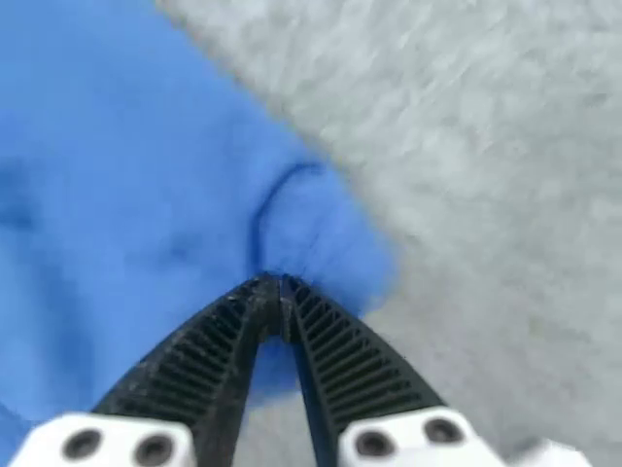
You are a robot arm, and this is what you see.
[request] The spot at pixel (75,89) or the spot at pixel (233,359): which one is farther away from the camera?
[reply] spot at pixel (75,89)
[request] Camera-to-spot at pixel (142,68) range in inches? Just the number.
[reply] 5.0
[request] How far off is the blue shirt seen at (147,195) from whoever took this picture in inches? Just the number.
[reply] 5.3
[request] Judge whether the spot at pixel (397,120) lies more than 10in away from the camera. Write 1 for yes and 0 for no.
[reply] 0
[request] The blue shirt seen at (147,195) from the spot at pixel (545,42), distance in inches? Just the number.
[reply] 5.3
